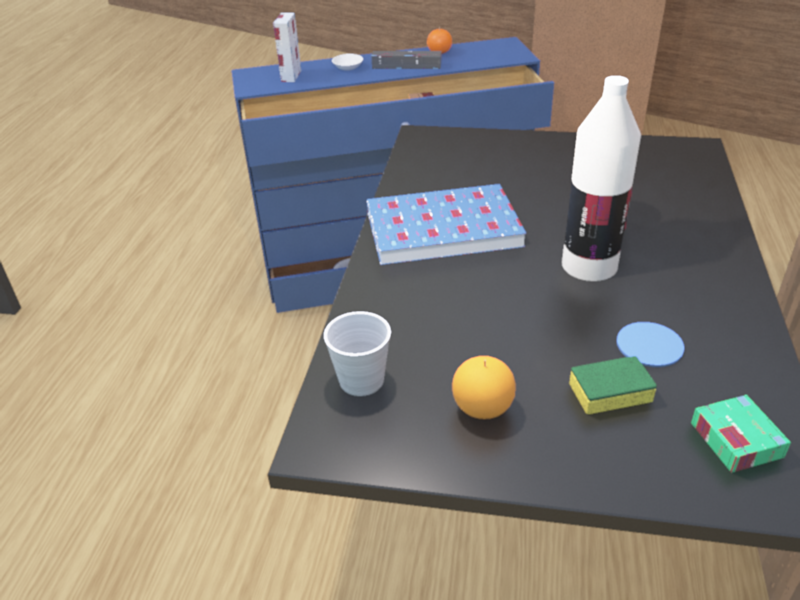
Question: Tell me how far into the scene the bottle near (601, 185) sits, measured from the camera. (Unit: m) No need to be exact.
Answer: 1.09 m

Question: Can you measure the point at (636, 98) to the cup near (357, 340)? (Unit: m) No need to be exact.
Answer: 2.34 m

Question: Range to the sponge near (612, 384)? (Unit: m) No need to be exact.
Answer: 0.97 m

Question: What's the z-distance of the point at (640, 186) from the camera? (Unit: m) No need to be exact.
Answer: 1.42 m

